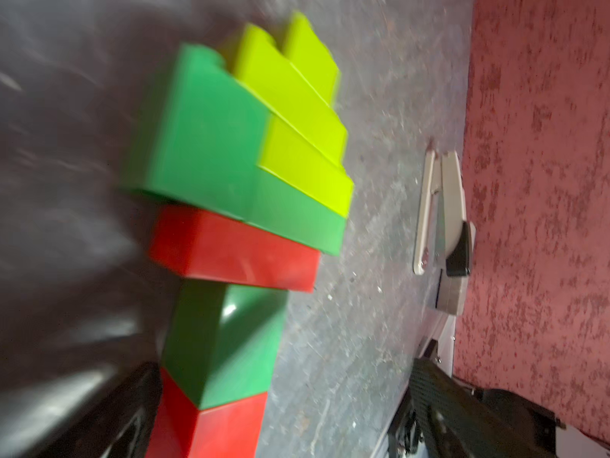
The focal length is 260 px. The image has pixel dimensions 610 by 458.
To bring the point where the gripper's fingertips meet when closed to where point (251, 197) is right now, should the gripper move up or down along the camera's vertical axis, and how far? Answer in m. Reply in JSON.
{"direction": "up", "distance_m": 0.060}

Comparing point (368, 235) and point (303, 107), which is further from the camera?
point (368, 235)

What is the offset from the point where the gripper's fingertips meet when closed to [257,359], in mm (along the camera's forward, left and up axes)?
(3, 12, 3)

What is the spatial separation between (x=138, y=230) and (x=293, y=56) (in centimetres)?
8.3

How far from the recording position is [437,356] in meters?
0.488

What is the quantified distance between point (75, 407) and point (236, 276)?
0.066 meters

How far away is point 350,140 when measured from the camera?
196 mm

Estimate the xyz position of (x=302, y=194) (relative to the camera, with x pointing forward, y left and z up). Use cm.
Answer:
(10.6, 0.1, 1.4)

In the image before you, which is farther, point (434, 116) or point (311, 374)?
point (434, 116)

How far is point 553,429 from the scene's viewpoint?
13.03 inches

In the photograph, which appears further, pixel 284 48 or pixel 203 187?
pixel 284 48

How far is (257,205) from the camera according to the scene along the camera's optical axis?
0.089 meters

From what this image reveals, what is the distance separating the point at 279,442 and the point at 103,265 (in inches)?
6.10

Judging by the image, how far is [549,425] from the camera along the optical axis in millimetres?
335

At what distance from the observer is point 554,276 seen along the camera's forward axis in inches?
21.26

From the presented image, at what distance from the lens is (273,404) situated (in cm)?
15.8

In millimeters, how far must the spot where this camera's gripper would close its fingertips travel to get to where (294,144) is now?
81

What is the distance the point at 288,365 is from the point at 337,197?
10.9cm

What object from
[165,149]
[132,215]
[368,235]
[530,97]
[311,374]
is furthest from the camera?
[530,97]

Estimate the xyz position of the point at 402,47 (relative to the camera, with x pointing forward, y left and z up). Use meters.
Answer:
(0.253, -0.092, 0.163)

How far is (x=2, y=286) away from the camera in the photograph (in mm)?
63

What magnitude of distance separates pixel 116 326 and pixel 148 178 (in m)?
0.056

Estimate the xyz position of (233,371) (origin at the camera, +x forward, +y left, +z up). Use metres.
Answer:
(0.091, 0.026, -0.048)

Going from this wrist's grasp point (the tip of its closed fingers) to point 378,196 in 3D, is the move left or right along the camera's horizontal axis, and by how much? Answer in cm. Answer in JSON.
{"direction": "right", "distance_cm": 7.5}

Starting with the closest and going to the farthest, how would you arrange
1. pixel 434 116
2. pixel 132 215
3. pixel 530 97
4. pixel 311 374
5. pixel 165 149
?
pixel 165 149
pixel 132 215
pixel 311 374
pixel 434 116
pixel 530 97

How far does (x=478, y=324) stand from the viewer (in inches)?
25.66

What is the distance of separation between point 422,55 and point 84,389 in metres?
0.377
